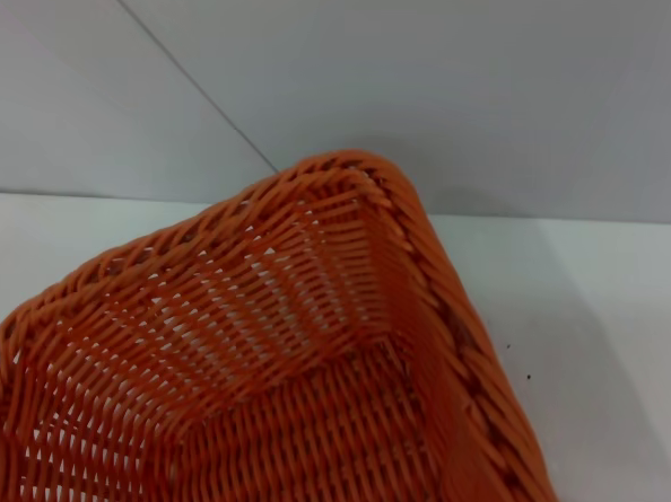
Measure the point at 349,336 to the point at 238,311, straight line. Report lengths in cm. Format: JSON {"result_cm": 5.3}
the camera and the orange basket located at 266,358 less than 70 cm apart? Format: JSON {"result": true}
